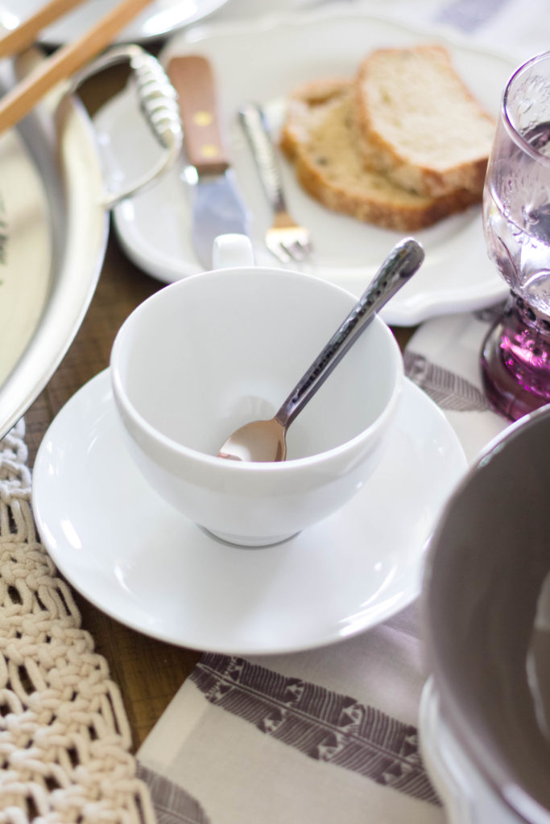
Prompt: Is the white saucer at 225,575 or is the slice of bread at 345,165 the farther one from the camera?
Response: slice of bread

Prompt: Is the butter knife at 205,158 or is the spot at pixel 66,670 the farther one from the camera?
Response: butter knife at 205,158

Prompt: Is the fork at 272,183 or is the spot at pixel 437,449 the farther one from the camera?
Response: fork at 272,183

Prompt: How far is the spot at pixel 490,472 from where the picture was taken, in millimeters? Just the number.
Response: 413

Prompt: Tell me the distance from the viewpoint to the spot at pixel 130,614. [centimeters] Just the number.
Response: 45.1

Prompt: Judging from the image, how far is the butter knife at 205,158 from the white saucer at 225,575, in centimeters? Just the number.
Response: 26.0

